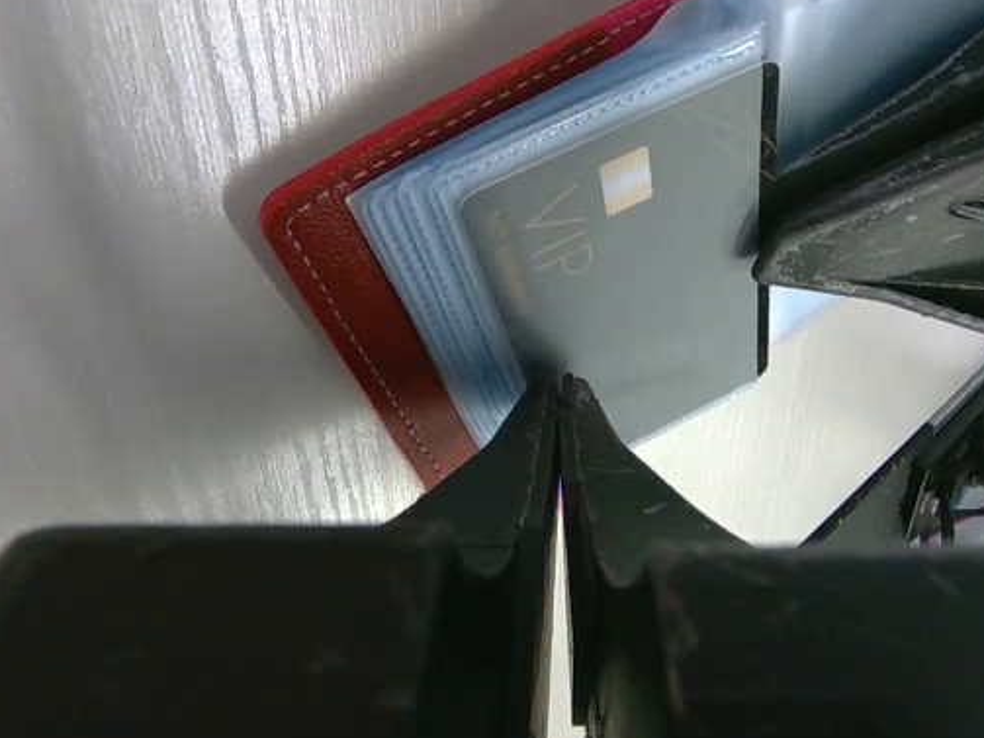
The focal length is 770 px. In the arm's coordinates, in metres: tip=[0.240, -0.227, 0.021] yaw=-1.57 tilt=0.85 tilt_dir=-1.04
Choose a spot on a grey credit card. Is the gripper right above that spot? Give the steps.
Grey credit card: at (623, 286)
Spot straight below the gripper: (513, 371)
Error right in the picture: about 0.008 m
Error up in the picture: about 0.024 m
Picture right, in the arm's axes = (cos(yaw), sin(yaw)) = (cos(-1.57), sin(-1.57)) = (0.001, -1.000)
Picture up, in the arm's axes = (-sin(yaw), cos(yaw)) = (1.000, 0.001)
Move = error right * picture right + error up * picture up = 0.008 * (0.001, -1.000) + 0.024 * (1.000, 0.001) = (0.024, -0.008) m
Target = tip + move = (0.240, -0.227) + (0.024, -0.008) = (0.264, -0.235) m
Distance to move = sqrt(0.024^2 + (-0.008)^2) = 0.025 m
Lined up (within 0.02 m)? 0.025 >= 0.02, so no
